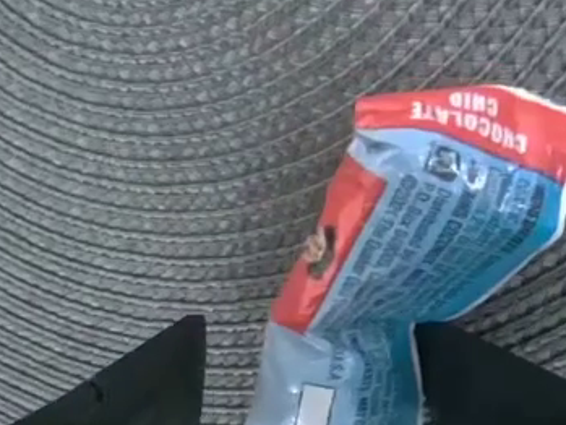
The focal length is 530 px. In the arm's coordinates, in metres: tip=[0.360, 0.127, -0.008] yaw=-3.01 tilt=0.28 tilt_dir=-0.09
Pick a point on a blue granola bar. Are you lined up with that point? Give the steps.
Blue granola bar: at (396, 258)
Where the gripper would land: (317, 334)
Error right in the image ≈ 0.015 m
Error up in the image ≈ 0.022 m
Image right, in the arm's axes = (cos(yaw), sin(yaw)) = (cos(-3.01), sin(-3.01)) = (-0.991, -0.131)
Image up, in the arm's axes = (-sin(yaw), cos(yaw)) = (0.131, -0.991)
Move = error right · image right + error up · image up = 0.015 · (-0.991, -0.131) + 0.022 · (0.131, -0.991) = (-0.012, -0.024) m
New position = tip + move = (0.360, 0.127) + (-0.012, -0.024) = (0.348, 0.103) m
Length of the move = √((-0.012)² + (-0.024)²) = 0.027 m
Lined up (within 0.02 m)? 0.027 ≥ 0.02, so no
